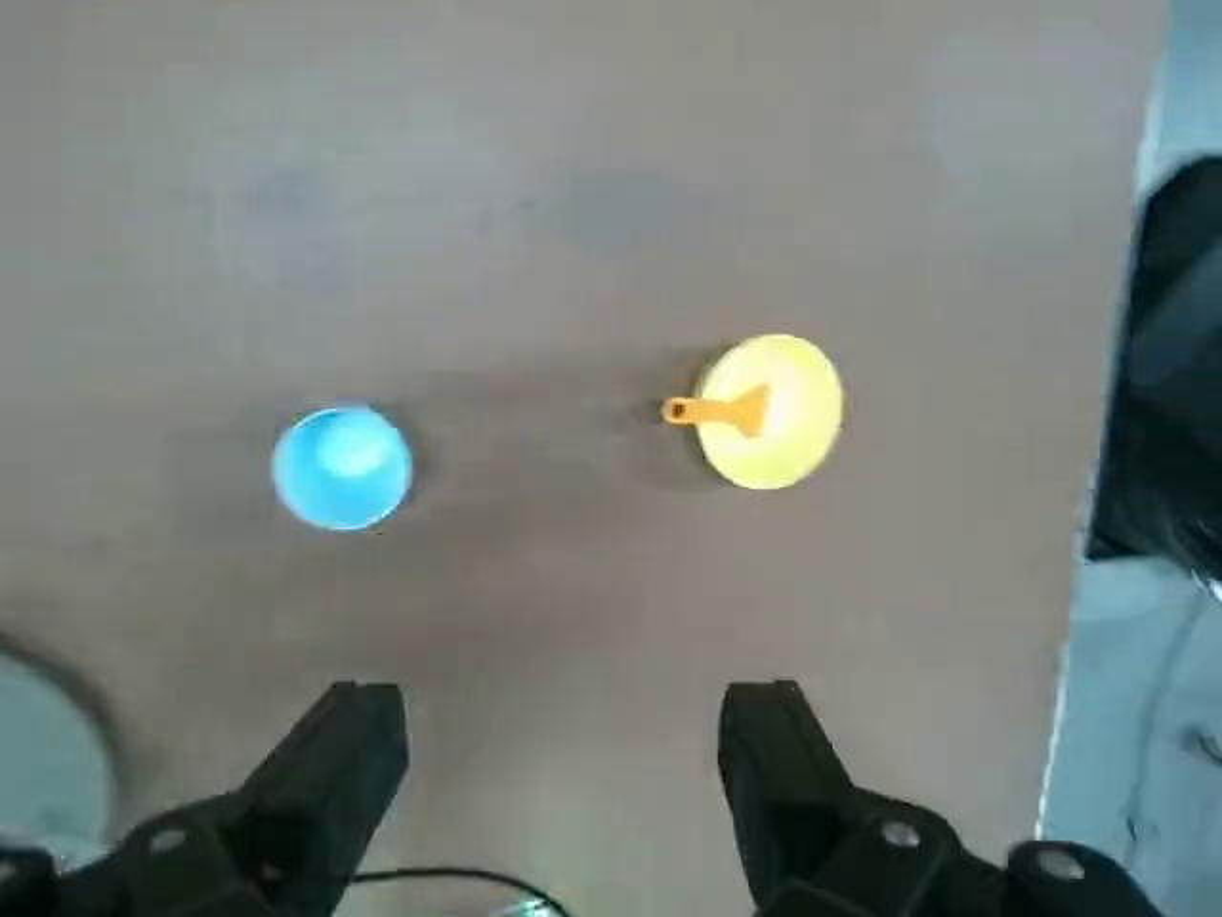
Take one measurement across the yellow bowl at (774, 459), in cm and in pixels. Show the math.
Actual size ≈ 11.8 cm
Edges: (770, 335), (770, 488)
Size in pixels = 488 − 335 = 153 px
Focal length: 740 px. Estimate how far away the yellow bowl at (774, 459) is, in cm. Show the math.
Distance from the camera = focal length × actual size / size in pixels = 740 × 11.8 / 153 = 57.1 cm
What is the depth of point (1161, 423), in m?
0.97
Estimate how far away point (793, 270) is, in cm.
58.3
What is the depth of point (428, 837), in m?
0.63
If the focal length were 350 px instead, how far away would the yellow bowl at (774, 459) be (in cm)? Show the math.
Distance from the camera = focal length × actual size / size in pixels = 350 × 11.8 / 153 = 27.0 cm
